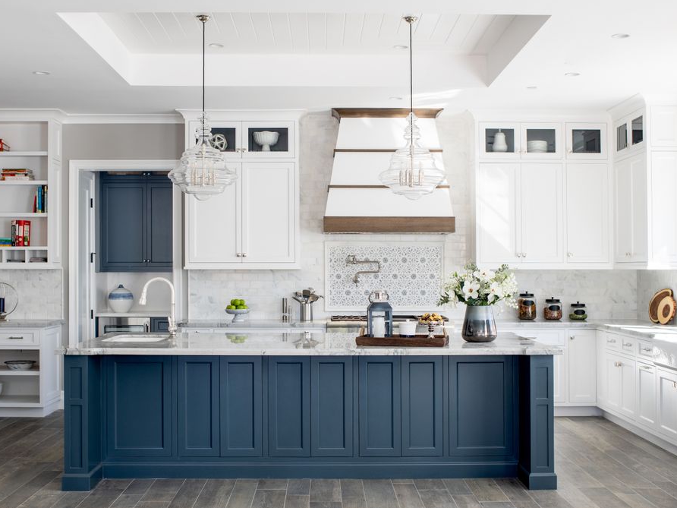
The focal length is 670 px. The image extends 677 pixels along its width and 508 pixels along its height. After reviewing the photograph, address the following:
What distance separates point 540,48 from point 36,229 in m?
4.61

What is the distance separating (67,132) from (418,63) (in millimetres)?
3317

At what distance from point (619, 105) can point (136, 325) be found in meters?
5.03

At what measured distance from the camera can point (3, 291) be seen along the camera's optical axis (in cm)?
617

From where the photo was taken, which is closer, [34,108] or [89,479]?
[89,479]

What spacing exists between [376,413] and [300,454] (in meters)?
0.54

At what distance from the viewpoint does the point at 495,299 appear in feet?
13.8

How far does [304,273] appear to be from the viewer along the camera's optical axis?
6.34 m

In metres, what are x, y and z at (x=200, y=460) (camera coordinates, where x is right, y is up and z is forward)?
(-0.87, -1.31, 4.19)

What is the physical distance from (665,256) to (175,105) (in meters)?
4.32

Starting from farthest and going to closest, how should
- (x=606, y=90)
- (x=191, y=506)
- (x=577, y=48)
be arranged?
1. (x=606, y=90)
2. (x=577, y=48)
3. (x=191, y=506)

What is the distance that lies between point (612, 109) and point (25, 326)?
18.3 feet

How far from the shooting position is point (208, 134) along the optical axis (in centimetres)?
417

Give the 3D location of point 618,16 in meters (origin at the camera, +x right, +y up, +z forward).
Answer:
(1.57, 1.33, 3.84)

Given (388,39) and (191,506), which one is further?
(388,39)

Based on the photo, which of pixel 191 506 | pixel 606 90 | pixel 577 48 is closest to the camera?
pixel 191 506

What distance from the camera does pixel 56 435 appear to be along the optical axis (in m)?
5.24

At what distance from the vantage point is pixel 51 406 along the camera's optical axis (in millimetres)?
6052

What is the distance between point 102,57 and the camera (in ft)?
14.7

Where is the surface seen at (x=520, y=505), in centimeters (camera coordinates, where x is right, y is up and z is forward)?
(101, -141, 380)

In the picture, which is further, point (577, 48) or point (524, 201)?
point (524, 201)

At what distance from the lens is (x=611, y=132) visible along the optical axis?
6303 millimetres

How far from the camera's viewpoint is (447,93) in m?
5.53
